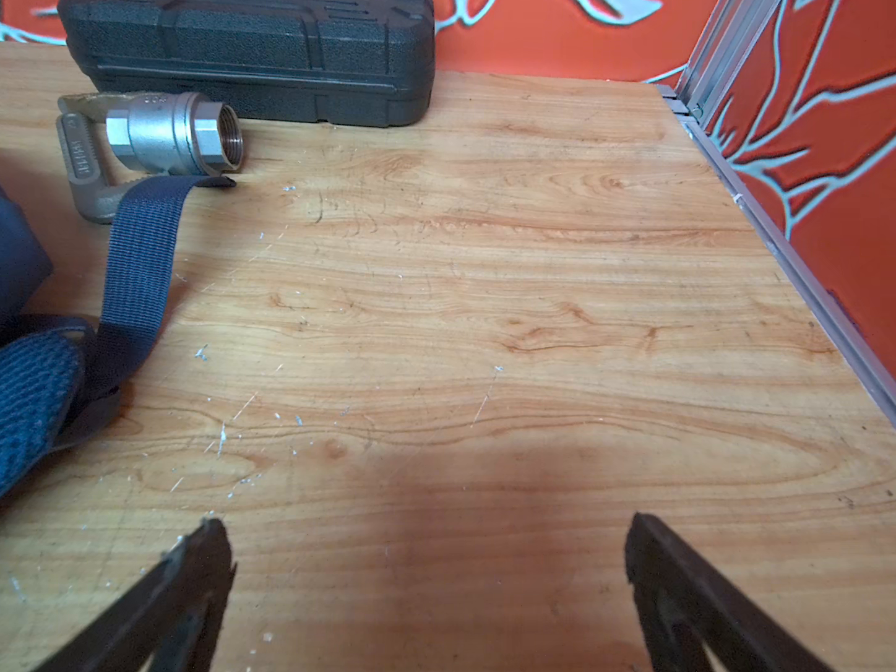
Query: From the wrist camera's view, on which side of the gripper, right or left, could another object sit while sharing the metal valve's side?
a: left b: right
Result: a
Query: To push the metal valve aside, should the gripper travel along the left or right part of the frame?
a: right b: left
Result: b
